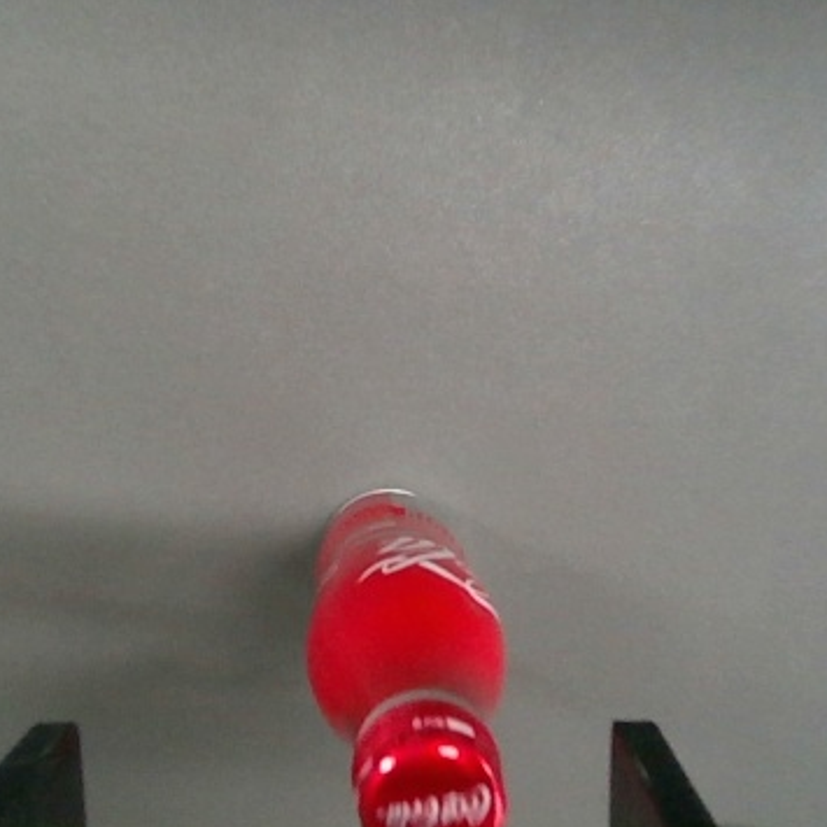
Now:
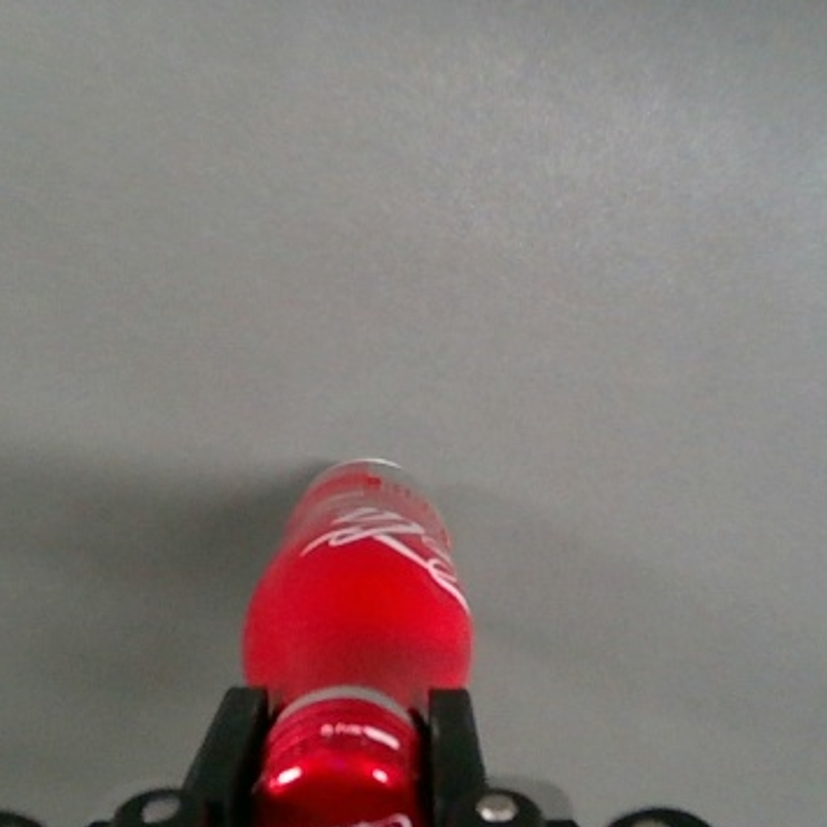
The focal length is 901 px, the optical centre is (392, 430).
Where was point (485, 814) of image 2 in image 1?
on the gripper
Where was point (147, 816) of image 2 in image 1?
on the gripper
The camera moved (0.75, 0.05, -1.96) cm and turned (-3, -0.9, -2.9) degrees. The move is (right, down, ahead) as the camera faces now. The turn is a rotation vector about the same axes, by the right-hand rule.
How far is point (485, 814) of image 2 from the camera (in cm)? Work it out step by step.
Match in image 1: it moves with the camera, so can't triangulate
Estimated depth ≈ 10.6 cm
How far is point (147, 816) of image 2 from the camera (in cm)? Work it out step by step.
Match in image 1: it moves with the camera, so can't triangulate
Estimated depth ≈ 10.7 cm
